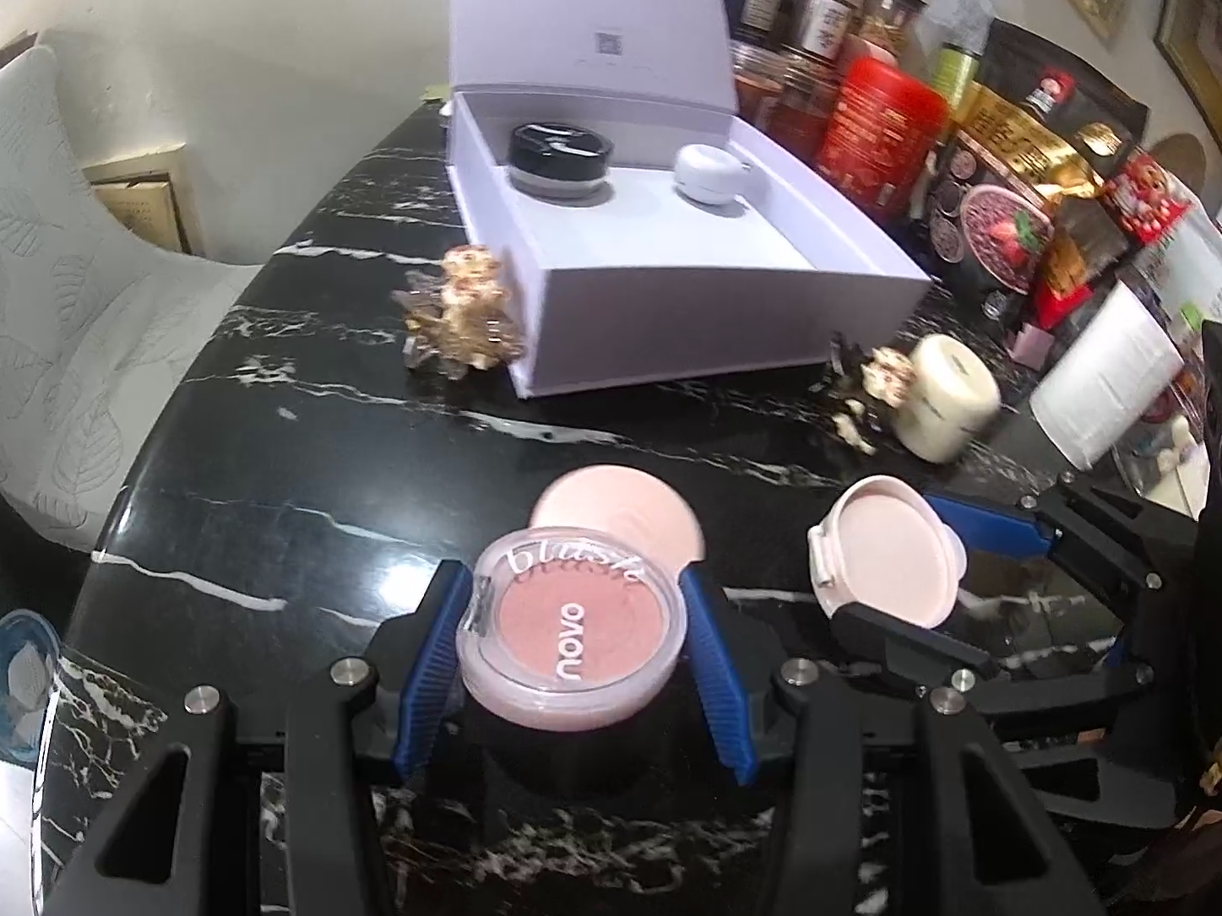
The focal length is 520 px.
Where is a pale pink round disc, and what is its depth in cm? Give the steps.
Location: (617, 506)
Opposite edges: (548, 486), (703, 539)
Apparent size = √((703 − 548)² + (539 − 486)²) = 164 px
Physical size ≈ 4.9 cm
Distance = focal length × physical size / apparent size = 520 × 4.9 / 164 = 15.5 cm
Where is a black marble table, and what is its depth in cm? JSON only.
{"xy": [297, 431], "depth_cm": 17.3}
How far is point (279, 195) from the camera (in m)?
0.605
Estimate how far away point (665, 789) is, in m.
0.121
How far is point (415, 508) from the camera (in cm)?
16.4
